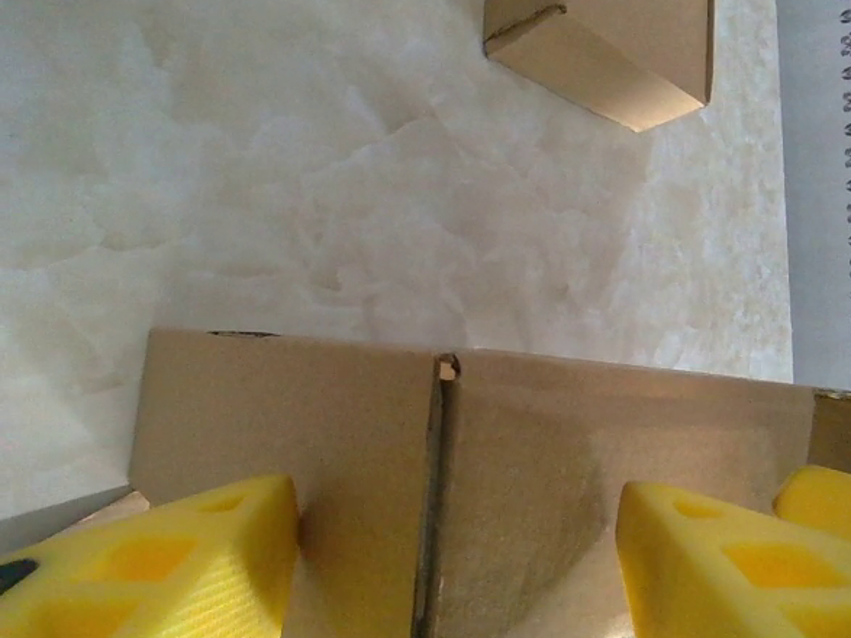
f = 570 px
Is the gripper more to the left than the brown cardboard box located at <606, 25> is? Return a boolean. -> true
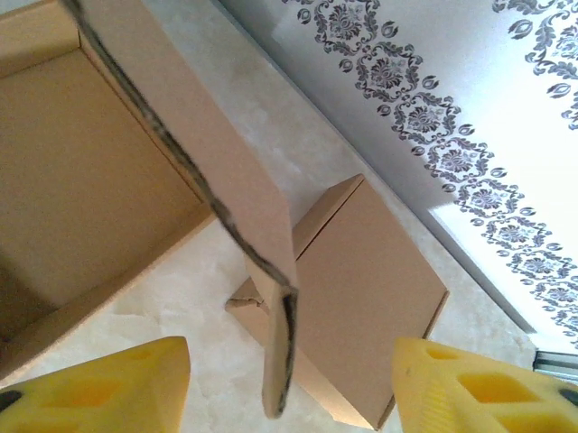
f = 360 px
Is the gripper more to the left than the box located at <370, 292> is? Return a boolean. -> true
